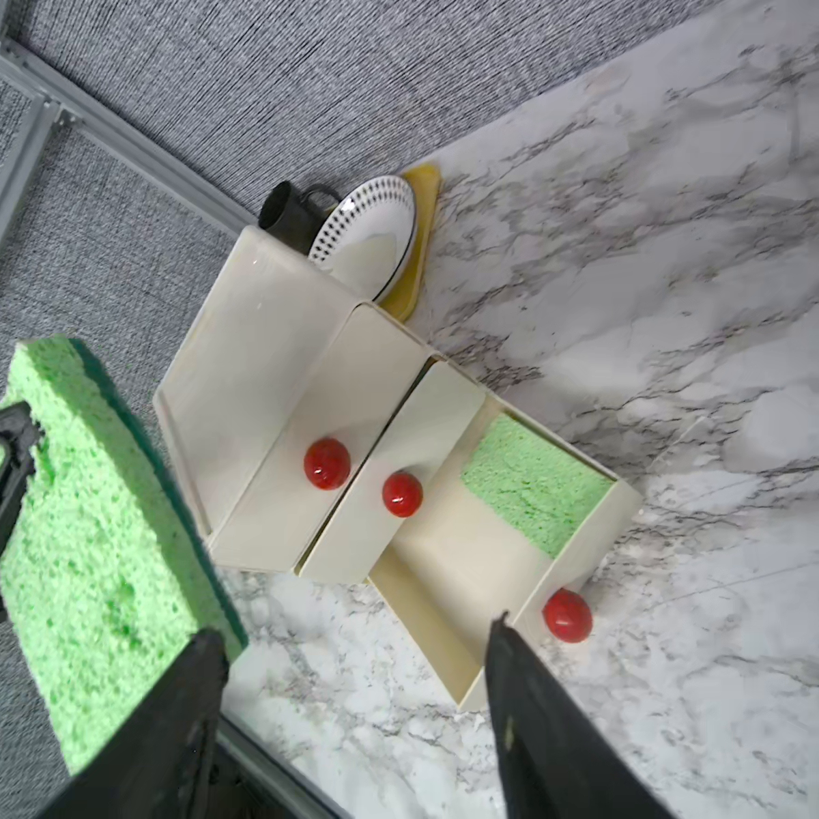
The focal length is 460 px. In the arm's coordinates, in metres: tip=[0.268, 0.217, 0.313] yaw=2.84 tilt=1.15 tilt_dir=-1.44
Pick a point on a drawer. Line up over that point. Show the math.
Drawer: at (441, 405)
Going straight down, the gripper lands at: (690, 673)
Error right in the picture ≈ -0.081 m
Error up in the picture ≈ 0.156 m
Picture right, in the arm's axes = (cos(yaw), sin(yaw)) = (cos(2.84), sin(2.84)) = (-0.955, 0.297)
Picture up, in the arm's axes = (-sin(yaw), cos(yaw)) = (-0.297, -0.955)
Move = error right × picture right + error up × picture up = -0.081 × (-0.955, 0.297) + 0.156 × (-0.297, -0.955) = (0.031, -0.173) m
Goal = tip + move = (0.268, 0.217) + (0.031, -0.173) = (0.299, 0.044) m
Length of the move = √(0.031² + (-0.173)²) = 0.176 m
Lined up before the move (within 0.02 m)? 0.176 ≥ 0.02, so no
